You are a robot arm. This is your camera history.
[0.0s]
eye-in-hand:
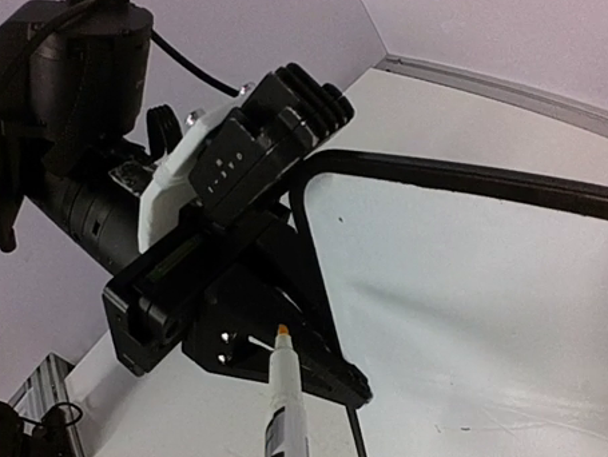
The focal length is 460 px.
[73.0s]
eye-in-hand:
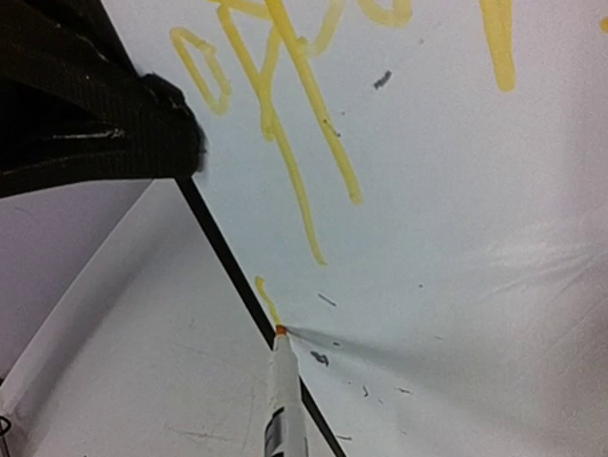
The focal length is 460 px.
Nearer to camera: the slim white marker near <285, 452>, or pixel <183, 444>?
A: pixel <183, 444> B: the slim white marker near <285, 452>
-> B
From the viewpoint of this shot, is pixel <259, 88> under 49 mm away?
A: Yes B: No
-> B
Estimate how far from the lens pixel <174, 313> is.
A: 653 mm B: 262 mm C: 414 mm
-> C
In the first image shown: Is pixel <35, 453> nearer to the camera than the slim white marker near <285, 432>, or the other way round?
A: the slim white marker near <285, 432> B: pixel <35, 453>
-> A
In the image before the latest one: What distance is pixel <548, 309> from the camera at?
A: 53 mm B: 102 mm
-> B
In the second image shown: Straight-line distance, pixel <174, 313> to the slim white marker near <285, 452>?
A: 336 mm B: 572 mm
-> A
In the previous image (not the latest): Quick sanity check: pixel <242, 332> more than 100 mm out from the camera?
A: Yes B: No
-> A
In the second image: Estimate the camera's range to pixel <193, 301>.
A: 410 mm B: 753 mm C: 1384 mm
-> A
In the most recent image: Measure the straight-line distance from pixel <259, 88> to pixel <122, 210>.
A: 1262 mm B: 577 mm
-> B
